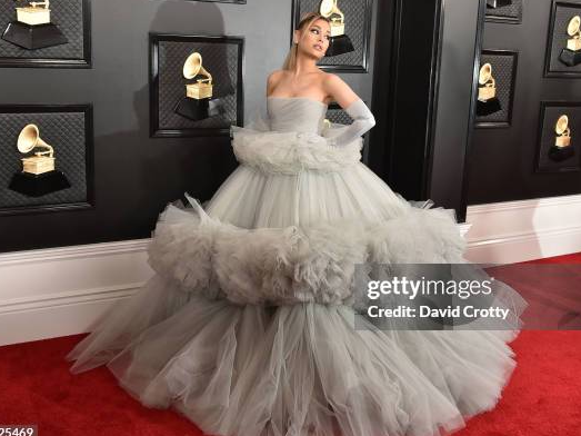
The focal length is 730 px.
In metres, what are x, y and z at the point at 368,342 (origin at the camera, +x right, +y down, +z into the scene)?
(0.30, 0.48, 2.82)

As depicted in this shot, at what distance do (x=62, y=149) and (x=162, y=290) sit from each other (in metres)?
0.84

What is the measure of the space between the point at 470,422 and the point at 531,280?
2.04m

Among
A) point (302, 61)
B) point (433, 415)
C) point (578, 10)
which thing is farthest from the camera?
point (578, 10)

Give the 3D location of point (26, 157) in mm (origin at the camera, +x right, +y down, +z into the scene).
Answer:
(-1217, -279, 3389)

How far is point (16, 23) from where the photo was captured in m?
3.23

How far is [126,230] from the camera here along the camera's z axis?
12.2 ft

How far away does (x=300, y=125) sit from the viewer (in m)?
3.13

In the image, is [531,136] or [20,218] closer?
[20,218]

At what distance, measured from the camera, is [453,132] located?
3.86 m

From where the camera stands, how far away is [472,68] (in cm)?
385

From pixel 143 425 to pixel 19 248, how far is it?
3.90ft

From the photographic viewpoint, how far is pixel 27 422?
2.81m

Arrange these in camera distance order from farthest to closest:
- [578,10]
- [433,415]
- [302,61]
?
[578,10] → [302,61] → [433,415]

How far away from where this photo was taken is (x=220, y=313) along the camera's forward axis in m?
3.05

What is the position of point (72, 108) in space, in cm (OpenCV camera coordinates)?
(-102, -51, 344)

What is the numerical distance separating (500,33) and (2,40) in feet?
9.59

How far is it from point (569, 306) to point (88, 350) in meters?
2.68

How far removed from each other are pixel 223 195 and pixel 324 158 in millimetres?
479

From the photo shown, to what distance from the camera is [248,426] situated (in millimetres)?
2614

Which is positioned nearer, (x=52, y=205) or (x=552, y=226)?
(x=52, y=205)

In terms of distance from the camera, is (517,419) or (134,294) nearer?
(517,419)

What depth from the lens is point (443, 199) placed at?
12.9 feet
